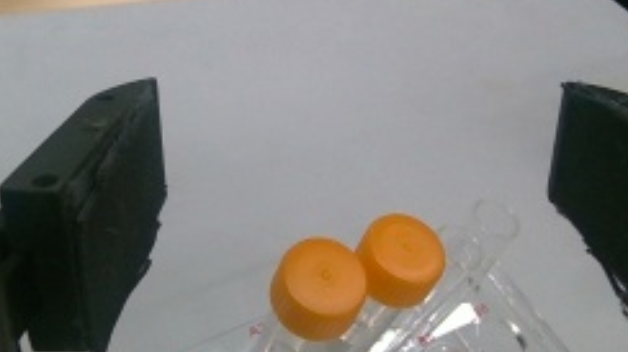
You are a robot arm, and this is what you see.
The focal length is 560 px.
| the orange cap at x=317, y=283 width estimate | 2.1 centimeters |
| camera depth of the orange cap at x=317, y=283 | 12.4 centimeters |
